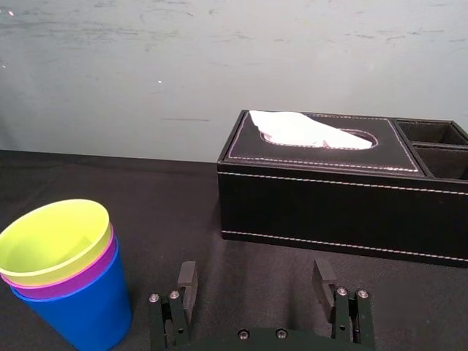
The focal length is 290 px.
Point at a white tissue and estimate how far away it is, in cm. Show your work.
Pixel: (307, 129)
Endpoints: (309, 147), (311, 118)
Span in the image = √((311 - 309)² + (147 - 118)²) = 29 px
Actual span ≈ 3.0 cm
Distance from the camera = focal length · actual span / span in the image = 290 · 3.0 / 29 = 30.0 cm
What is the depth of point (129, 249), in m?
0.299
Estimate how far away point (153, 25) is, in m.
0.579
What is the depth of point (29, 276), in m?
0.149
